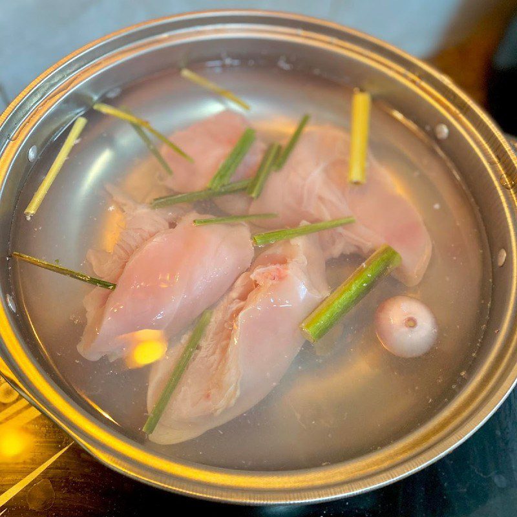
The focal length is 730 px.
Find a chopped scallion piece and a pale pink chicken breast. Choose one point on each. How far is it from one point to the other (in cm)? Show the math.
Chopped scallion piece: at (177, 371), depth ≈ 40.3 cm
Pale pink chicken breast: at (242, 342), depth ≈ 40.9 cm
Gap across the image ≈ 3.9 cm
Depth gap = 40.9 − 40.3 = 0.6 cm
Straight-line distance = √(gap across the image² + depth gap²) = √(3.9² + 0.6²) = 3.9 cm
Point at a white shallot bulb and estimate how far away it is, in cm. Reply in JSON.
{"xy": [406, 326], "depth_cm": 42.5}
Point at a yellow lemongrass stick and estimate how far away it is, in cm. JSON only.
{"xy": [55, 167], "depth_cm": 45.9}
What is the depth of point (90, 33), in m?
0.556
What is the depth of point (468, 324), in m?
0.441
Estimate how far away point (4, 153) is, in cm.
42.5
